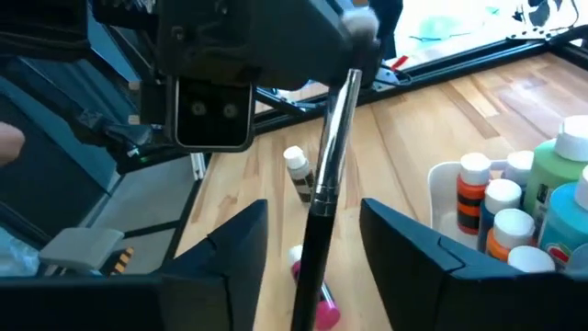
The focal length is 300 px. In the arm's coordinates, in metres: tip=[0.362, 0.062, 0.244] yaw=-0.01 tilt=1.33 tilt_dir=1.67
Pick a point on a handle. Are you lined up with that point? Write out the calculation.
Handle: at (317, 221)
Spot straight below the gripper: below the picture
Gap right in the picture: about 0.003 m
Gap up in the picture: about -0.019 m, after correcting for the viewing angle (in raw pixels, the point is above the landing spot)
Picture right, in the arm's axes = (cos(yaw), sin(yaw)) = (cos(-0.01), sin(-0.01)) = (1.000, -0.010)
Picture up, in the arm's axes = (-sin(yaw), cos(yaw)) = (0.010, 1.000)
Move = gap right * picture right + gap up * picture up = 0.003 * (1.000, -0.010) + (-0.019) * (0.010, 1.000) = (0.003, -0.019) m
New position = tip + move = (0.362, 0.062) + (0.003, -0.019) = (0.365, 0.043) m
Distance to move = sqrt(0.003^2 + (-0.019)^2) = 0.019 m
Lined up (within 0.02 m)? 0.019 < 0.02, so yes
